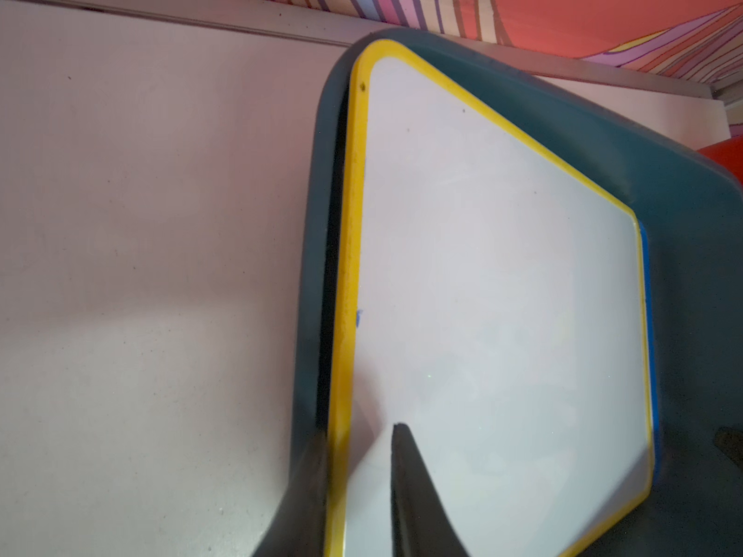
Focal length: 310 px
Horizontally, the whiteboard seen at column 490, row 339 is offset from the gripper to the right.
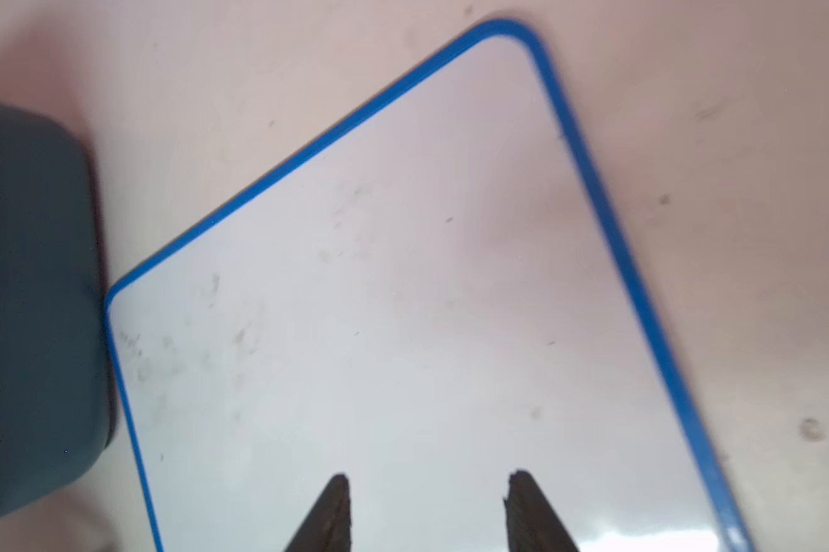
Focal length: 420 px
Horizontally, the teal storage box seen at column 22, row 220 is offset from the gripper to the left.
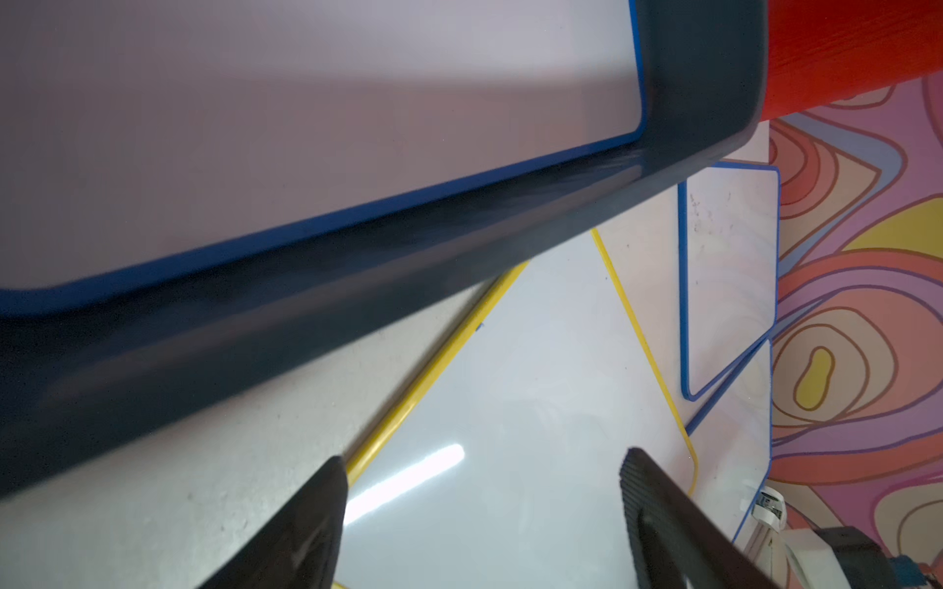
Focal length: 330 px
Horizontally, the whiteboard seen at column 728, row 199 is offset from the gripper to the right.
